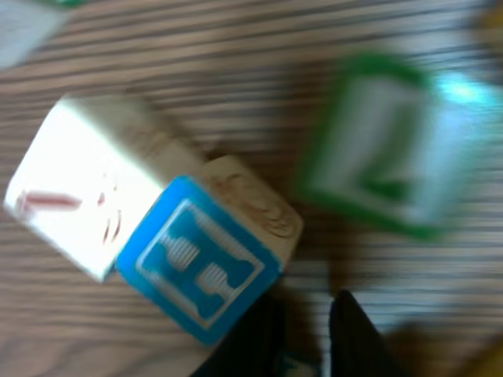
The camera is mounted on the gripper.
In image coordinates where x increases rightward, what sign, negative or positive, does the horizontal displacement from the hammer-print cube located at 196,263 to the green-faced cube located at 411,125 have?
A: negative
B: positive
B
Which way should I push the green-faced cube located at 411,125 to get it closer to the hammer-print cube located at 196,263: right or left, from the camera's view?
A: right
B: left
B
